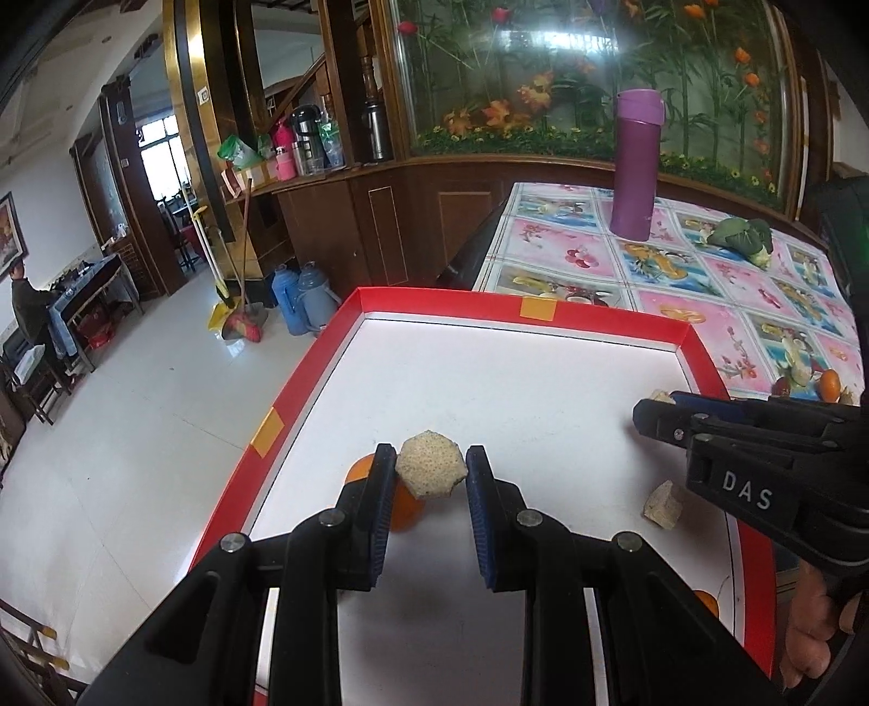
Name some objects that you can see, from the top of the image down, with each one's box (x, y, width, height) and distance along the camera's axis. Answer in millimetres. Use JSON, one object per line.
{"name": "purple thermos bottle", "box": [610, 89, 55, 152], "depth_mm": 301}
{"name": "pink thermos", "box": [273, 121, 21, 31], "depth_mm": 1319}
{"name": "pink thermos", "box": [276, 147, 21, 34], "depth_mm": 1321}
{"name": "broom", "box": [226, 178, 36, 164], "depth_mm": 1690}
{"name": "yellow dustpan", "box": [185, 194, 53, 138], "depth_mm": 1891}
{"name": "black chair", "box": [157, 201, 38, 71], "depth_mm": 2698}
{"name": "blue plastic jug", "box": [298, 262, 43, 71], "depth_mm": 1477}
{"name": "blue plastic jug", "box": [272, 265, 39, 71], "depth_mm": 1461}
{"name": "white tray with red border", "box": [194, 288, 581, 418], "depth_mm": 194}
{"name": "orange fruit", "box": [344, 453, 81, 79], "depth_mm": 129}

